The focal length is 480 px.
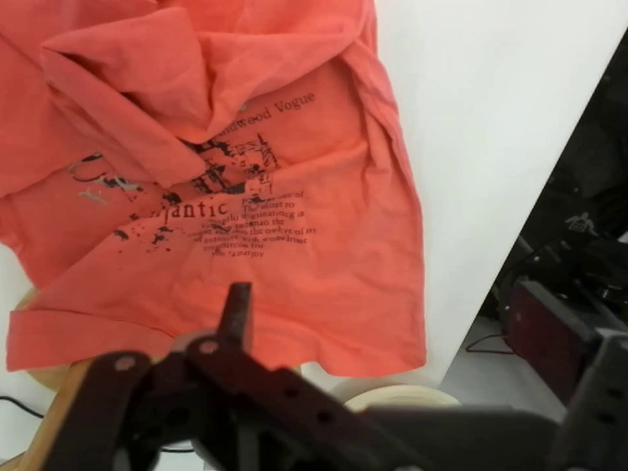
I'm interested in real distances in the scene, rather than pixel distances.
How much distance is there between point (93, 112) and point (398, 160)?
23.0cm

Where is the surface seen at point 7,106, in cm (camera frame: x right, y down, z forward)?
(-22.8, -9.6, 34.5)

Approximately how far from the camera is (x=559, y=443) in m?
0.078

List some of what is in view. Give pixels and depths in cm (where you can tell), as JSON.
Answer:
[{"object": "round cream bowl", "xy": [403, 396]}, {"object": "broad fabric chest", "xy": [337, 288], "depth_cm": 45.8}, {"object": "folded coral-red sleeve", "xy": [141, 140], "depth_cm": 33.8}]

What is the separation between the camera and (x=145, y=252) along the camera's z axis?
1.348 feet

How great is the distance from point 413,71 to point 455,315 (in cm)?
24.8

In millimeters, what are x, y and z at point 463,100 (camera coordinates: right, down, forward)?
(116, -106, 382)

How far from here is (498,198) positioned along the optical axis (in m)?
0.428

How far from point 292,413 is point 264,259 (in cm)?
35.5

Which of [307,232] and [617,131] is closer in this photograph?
[307,232]

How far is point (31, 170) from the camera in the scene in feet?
1.205

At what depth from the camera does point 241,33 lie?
334 mm

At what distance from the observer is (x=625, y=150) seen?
1.157 meters

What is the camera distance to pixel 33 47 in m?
0.325

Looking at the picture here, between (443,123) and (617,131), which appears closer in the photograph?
(443,123)

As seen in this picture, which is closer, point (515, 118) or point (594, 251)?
point (515, 118)

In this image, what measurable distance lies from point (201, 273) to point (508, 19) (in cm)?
32.2

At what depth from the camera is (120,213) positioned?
15.91 inches
